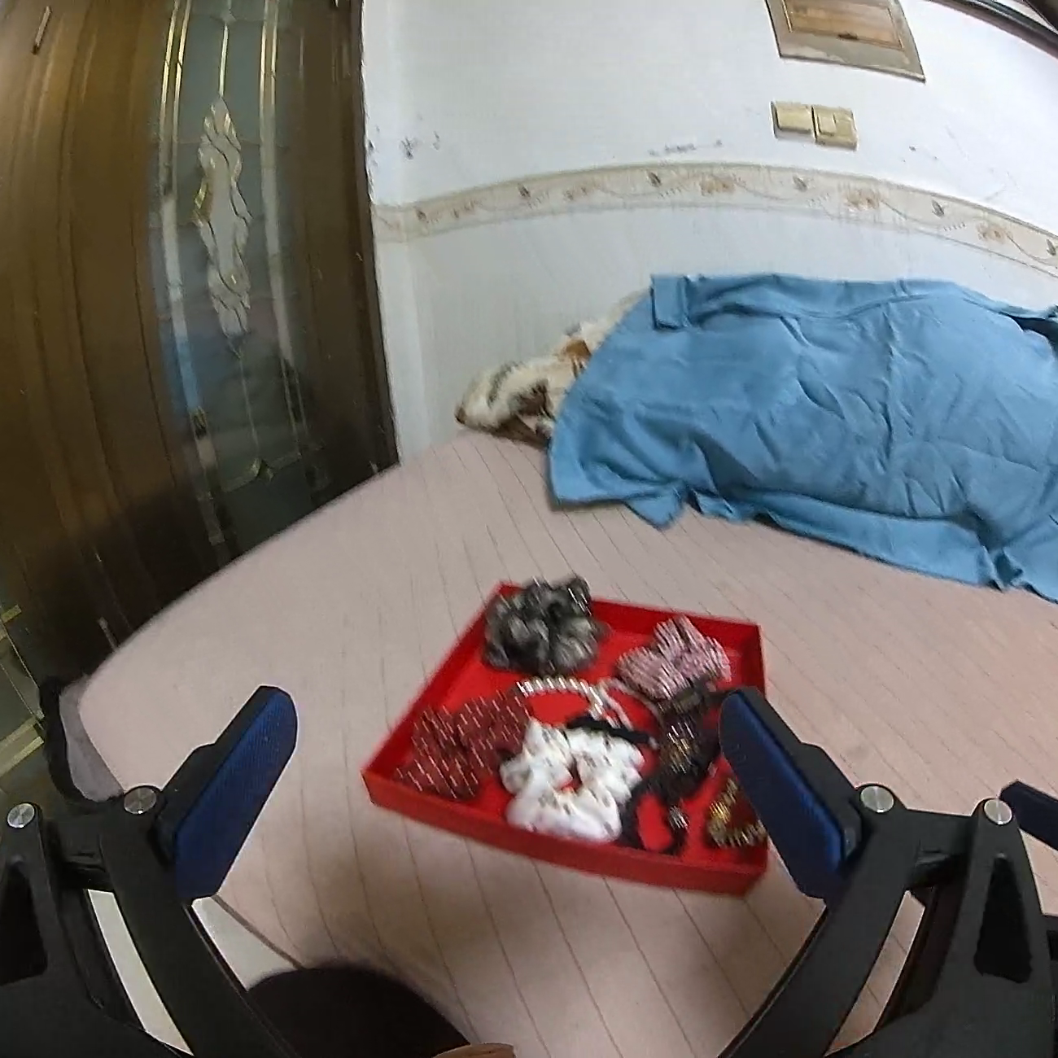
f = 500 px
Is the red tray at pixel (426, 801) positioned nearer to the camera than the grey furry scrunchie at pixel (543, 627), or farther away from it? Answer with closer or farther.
closer
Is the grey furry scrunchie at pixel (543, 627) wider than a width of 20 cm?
No.
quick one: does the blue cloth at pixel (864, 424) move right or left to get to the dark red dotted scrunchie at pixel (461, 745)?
left
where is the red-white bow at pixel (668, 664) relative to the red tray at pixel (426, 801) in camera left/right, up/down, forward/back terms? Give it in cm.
16.3 right, then 5.5 up, then 9.8 forward
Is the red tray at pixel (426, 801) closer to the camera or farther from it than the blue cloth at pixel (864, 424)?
closer
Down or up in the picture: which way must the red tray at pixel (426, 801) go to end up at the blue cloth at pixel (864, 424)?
up
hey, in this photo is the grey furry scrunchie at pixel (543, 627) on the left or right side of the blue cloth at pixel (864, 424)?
left
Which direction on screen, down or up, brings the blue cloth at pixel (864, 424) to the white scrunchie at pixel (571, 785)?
down
